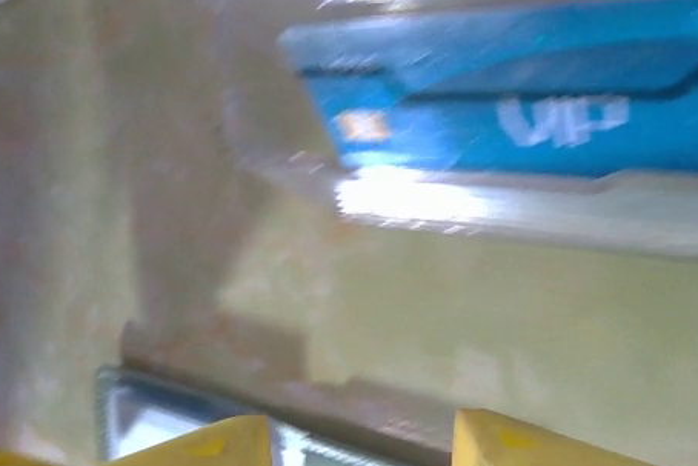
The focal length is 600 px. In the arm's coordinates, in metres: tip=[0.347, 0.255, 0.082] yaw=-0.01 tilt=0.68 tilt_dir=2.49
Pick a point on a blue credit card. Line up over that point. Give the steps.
Blue credit card: at (651, 83)
Going straight down, the gripper lands at: (508, 339)
Gap right in the picture ≈ 0.036 m
Gap up in the picture ≈ 0.055 m
Picture right, in the arm's axes = (cos(yaw), sin(yaw)) = (cos(-0.01), sin(-0.01)) = (1.000, -0.010)
Picture up, in the arm's axes = (-sin(yaw), cos(yaw)) = (0.010, 1.000)
Move = gap right × picture right + gap up × picture up = 0.036 × (1.000, -0.010) + 0.055 × (0.010, 1.000) = (0.037, 0.055) m
Target = tip + move = (0.347, 0.255) + (0.037, 0.055) = (0.384, 0.310) m
Distance to move = √(0.037² + 0.055²) = 0.066 m
Lined up already (within 0.02 m)? 0.066 ≥ 0.02, so no
